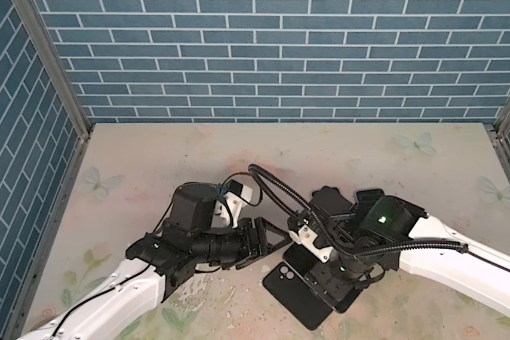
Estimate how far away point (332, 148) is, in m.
1.202
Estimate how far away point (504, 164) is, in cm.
119.2
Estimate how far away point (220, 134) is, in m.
1.222
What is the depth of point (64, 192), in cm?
115.6
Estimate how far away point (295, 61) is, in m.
1.105
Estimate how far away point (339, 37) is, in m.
1.052
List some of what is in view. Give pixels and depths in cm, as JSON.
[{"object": "black phone case", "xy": [298, 295], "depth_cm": 92.6}]
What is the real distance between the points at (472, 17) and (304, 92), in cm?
43.9
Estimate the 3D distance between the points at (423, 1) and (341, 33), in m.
0.193
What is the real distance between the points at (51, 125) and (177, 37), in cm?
39.7
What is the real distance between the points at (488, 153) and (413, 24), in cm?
43.3
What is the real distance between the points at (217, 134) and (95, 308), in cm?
76.7
